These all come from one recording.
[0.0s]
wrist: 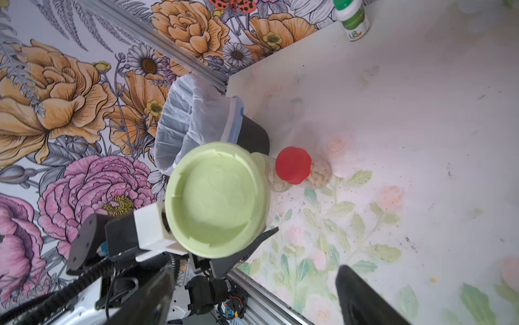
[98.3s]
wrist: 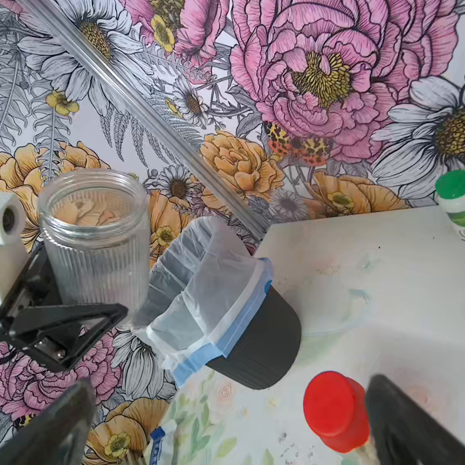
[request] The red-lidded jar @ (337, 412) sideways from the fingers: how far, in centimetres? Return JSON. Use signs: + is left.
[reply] {"left_cm": -11.3}
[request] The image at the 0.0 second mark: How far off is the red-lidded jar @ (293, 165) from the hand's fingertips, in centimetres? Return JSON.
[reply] {"estimate_cm": 27.6}
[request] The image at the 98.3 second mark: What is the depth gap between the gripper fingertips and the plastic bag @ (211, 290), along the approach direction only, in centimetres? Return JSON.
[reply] {"estimate_cm": 25.4}
